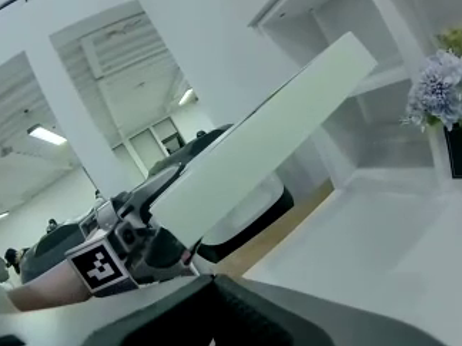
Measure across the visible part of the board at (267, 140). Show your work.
Physical size ≈ 5.8 cm
Endpoints: (246, 118), (284, 158)
Size in the image = √((284 - 246)² + (158 - 118)²) = 55 px
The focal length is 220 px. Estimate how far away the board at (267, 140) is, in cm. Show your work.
Depth = focal length × physical size / size in the image = 220 × 5.8 / 55 = 23.2 cm
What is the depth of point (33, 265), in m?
0.599
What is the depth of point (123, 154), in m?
3.568
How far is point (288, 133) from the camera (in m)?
0.221
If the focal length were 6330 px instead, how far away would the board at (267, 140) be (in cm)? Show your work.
Depth = focal length × physical size / size in the image = 6330 × 5.8 / 55 = 667.5 cm
